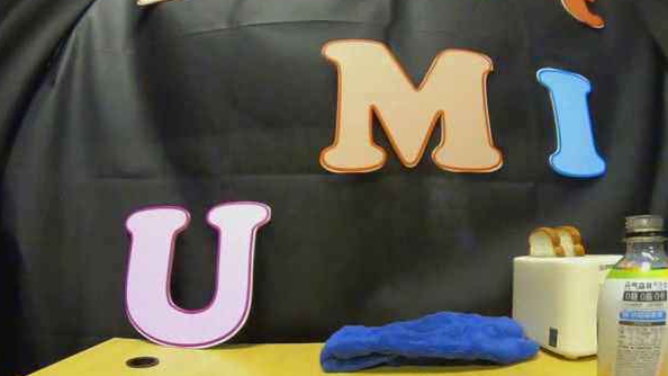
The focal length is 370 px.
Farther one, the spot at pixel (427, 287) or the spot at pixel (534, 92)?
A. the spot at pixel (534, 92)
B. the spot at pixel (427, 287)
A. the spot at pixel (534, 92)
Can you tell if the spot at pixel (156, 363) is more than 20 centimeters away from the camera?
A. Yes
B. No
A. Yes
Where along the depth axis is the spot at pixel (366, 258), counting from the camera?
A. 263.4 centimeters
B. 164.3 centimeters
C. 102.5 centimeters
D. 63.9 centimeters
D. 63.9 centimeters
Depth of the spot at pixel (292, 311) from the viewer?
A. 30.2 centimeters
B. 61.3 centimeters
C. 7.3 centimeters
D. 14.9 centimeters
B. 61.3 centimeters
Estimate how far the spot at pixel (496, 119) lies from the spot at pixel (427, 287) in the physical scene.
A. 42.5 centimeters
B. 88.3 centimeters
A. 42.5 centimeters
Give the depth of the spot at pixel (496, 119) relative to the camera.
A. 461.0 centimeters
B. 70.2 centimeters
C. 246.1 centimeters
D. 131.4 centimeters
B. 70.2 centimeters
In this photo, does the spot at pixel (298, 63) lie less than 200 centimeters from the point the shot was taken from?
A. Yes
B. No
A. Yes
